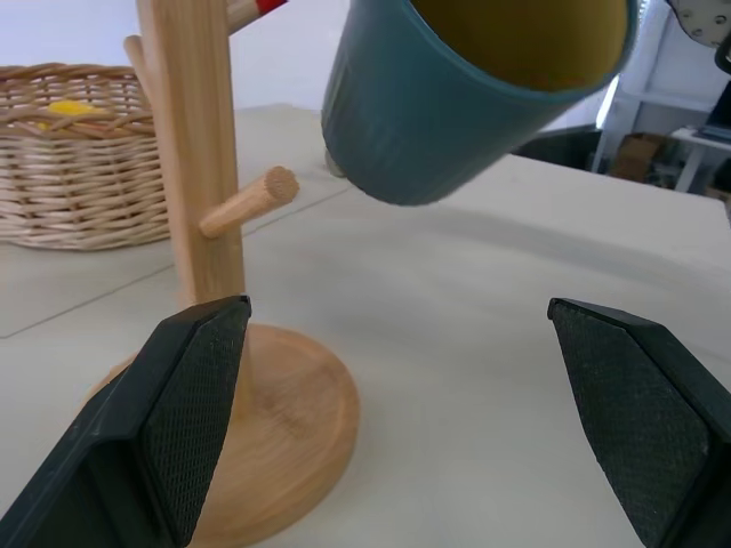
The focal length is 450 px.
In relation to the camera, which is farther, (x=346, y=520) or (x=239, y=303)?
(x=346, y=520)

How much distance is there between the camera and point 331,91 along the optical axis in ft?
0.560

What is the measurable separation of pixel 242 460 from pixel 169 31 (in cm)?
16.3

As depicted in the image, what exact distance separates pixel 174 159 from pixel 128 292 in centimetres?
19.2

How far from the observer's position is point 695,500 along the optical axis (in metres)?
0.060

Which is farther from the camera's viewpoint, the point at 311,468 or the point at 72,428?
the point at 311,468

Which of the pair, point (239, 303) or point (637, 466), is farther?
point (239, 303)

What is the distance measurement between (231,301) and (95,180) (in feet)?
0.950

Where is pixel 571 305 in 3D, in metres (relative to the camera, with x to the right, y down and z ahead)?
(0.043, 0.006, 0.095)

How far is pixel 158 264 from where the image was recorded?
1.108 ft

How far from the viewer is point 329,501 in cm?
18.9

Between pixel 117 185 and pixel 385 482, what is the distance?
0.282 meters

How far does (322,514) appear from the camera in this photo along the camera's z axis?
0.602 feet

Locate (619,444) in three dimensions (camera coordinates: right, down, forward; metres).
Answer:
(0.044, 0.029, 0.077)

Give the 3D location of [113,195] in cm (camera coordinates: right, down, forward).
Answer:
(-18.9, -5.9, 33.6)

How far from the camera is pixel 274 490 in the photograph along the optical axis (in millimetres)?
183

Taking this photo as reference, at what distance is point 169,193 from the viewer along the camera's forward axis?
155 mm

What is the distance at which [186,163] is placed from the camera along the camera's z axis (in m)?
0.147

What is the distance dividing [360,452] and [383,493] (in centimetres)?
2.3

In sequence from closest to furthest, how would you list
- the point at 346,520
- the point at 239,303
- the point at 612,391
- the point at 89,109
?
the point at 612,391 < the point at 239,303 < the point at 346,520 < the point at 89,109

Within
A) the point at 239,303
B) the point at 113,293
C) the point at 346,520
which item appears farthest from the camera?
the point at 113,293

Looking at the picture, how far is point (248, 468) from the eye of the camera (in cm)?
18.9

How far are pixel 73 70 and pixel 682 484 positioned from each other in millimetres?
534
